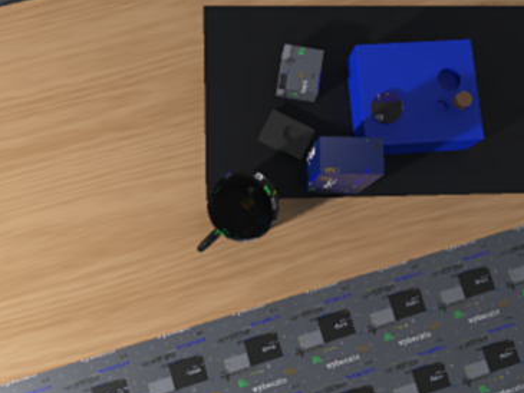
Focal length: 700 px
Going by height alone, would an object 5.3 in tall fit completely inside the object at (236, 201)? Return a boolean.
false

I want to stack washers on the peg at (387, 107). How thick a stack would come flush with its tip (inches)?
0.3

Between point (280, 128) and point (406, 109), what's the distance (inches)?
7.3

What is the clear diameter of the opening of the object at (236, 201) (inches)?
3.7

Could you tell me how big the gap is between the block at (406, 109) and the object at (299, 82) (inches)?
1.7

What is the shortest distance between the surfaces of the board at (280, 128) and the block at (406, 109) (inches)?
2.4

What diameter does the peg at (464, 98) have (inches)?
0.9

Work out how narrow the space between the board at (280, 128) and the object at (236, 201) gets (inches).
2.5

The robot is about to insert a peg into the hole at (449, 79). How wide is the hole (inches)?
1.4

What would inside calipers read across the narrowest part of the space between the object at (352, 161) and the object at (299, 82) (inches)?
3.7

